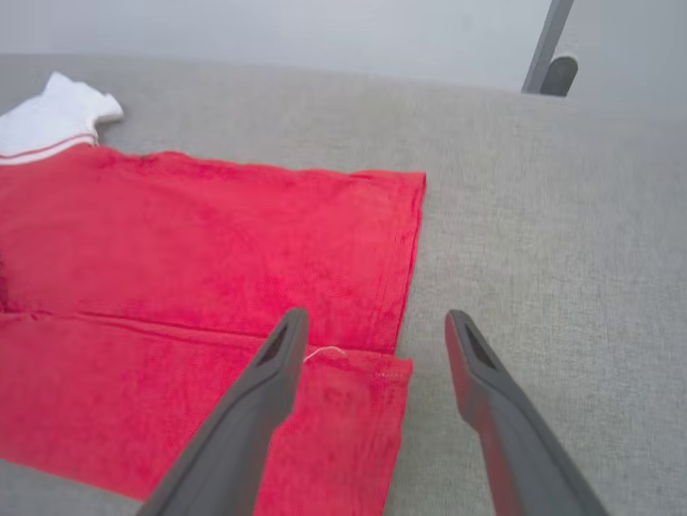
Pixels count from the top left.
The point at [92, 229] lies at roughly 27 centimeters from the camera.
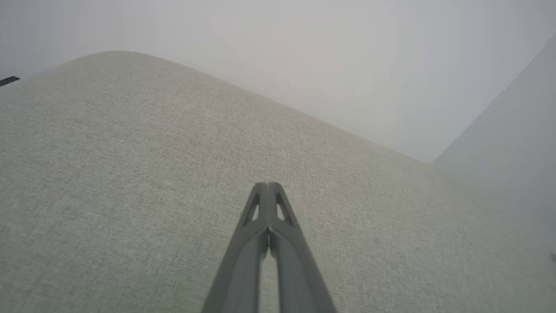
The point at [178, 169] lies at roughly 23 centimeters from the camera.
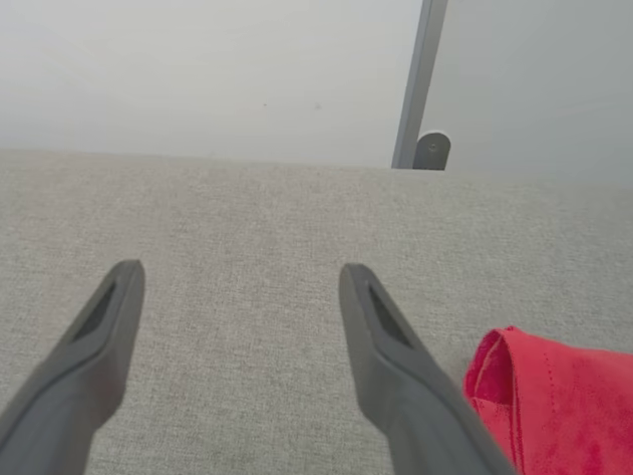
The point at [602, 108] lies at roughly 67 centimeters from the camera.
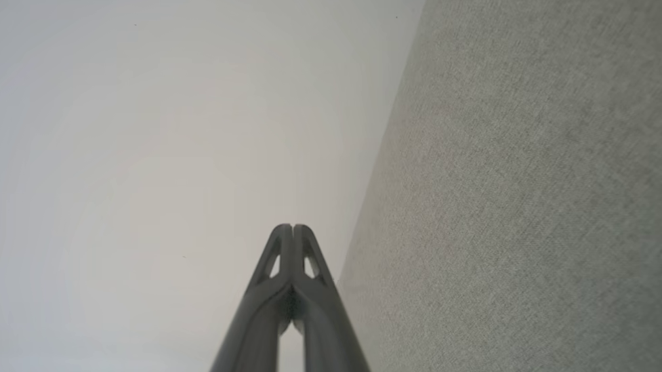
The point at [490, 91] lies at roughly 21 centimeters from the camera.
